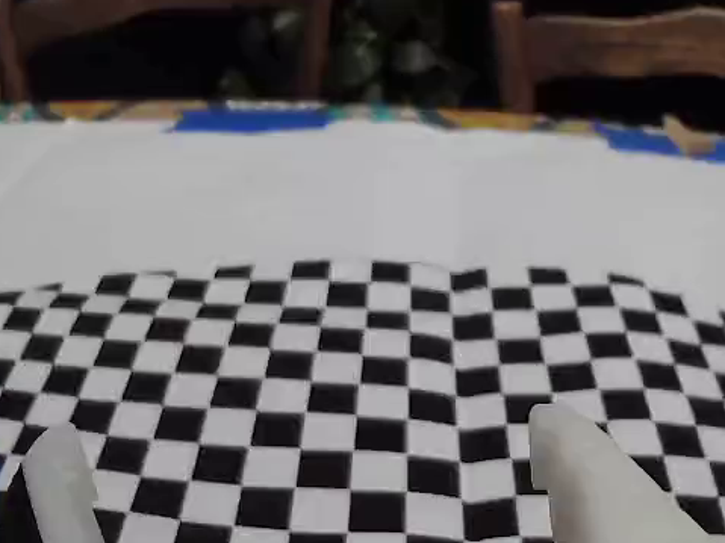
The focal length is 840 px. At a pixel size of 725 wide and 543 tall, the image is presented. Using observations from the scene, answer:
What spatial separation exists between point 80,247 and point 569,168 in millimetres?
315

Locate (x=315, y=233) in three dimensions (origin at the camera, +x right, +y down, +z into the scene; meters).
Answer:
(-0.026, -0.021, 0.452)

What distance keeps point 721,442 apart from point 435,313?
5.77 inches

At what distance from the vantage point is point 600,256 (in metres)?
0.435

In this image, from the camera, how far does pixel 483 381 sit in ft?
1.133

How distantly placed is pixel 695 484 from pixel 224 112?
44.7 cm

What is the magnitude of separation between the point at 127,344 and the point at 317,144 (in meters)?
0.242

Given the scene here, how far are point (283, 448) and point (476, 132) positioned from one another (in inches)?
13.43

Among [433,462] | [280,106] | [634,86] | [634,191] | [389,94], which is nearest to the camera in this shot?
[433,462]

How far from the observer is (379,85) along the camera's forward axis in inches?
39.77

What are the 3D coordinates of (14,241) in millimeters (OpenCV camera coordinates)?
(-208, -19, 443)

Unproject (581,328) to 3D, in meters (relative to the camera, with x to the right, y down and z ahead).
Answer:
(0.100, 0.026, 0.372)

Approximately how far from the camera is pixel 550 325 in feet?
1.233

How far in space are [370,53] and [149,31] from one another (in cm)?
28.1

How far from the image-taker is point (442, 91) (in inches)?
40.95

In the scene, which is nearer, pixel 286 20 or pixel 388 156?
pixel 388 156

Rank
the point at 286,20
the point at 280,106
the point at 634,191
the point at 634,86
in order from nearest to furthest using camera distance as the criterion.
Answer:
the point at 634,191
the point at 280,106
the point at 634,86
the point at 286,20

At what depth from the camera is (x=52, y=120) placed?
24.07 inches

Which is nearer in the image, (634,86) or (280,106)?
(280,106)

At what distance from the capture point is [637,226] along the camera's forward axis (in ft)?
1.536

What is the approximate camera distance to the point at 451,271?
0.423 metres

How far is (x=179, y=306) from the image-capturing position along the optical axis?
38.7cm
